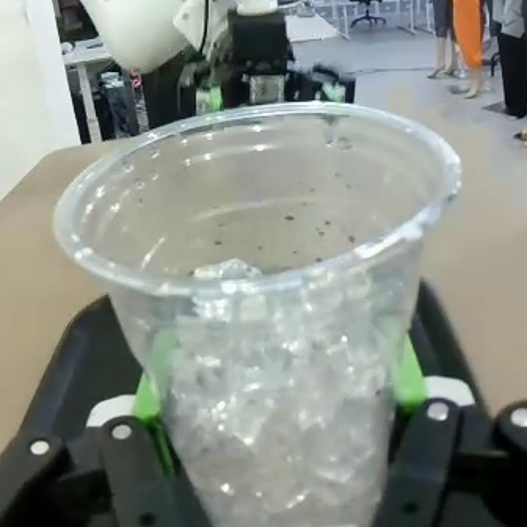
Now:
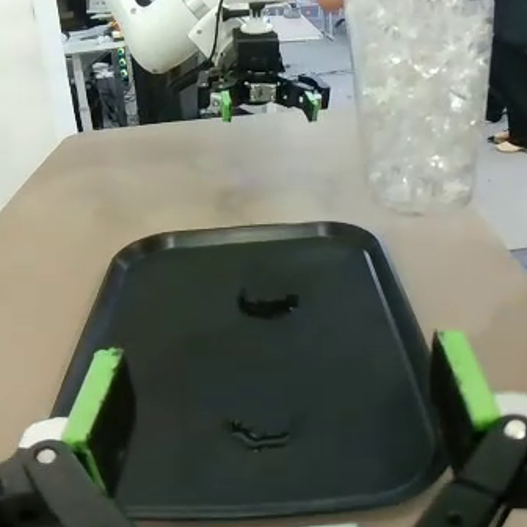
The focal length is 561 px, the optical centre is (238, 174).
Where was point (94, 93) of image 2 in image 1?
[104, 104]
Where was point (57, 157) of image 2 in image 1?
[35, 176]
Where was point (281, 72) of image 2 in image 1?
[290, 63]
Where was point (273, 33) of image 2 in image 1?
[278, 14]
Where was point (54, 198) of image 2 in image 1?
[19, 231]
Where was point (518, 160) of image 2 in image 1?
out of view
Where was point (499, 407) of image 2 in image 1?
on the gripper
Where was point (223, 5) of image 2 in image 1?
out of view
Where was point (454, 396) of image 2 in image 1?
on the gripper
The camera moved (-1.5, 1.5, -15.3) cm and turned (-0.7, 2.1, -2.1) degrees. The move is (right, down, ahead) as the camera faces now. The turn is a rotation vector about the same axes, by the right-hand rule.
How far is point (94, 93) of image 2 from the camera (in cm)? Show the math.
Same point in image 1: (104, 104)
Lens distortion: small
With the camera's turn undone = (104, 104) rotated by (0.7, -2.1, 2.1) degrees = (85, 91)
Shift in x = 85 - 94 = -9 px, too small to triangulate
Depth by eye ≈ 313.4 cm
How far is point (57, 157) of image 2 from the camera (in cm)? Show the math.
Same point in image 1: (35, 176)
Lens distortion: too large to triangulate
Depth by eye ≈ 87.7 cm
